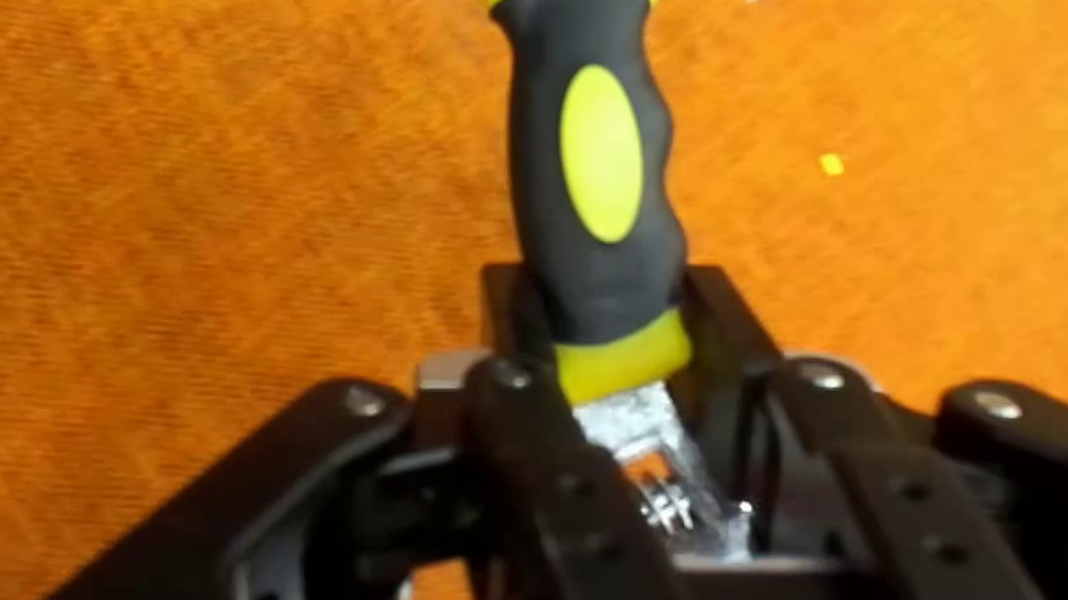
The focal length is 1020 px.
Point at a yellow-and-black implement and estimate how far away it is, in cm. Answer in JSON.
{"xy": [599, 152], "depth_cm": 16.4}
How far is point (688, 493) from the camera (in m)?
0.152
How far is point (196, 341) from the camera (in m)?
0.236
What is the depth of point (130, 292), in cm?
23.4
